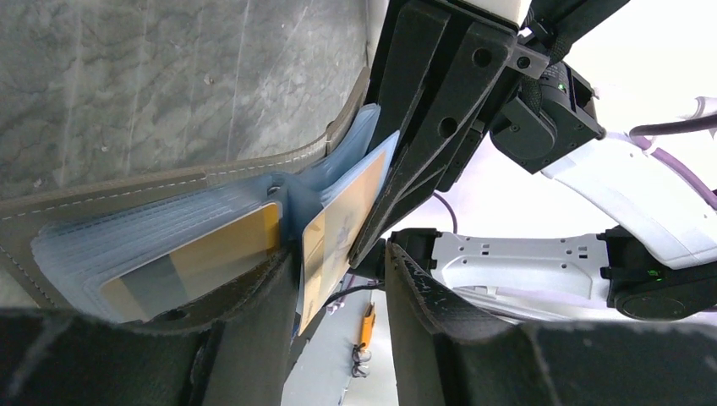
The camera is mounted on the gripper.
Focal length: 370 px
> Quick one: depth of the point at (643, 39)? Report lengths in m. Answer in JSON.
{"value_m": 0.568}
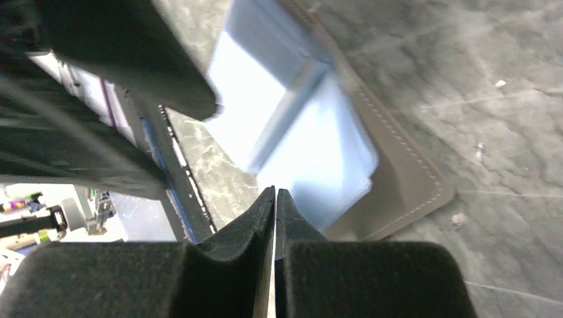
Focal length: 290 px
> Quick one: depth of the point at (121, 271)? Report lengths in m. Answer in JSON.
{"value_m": 0.031}
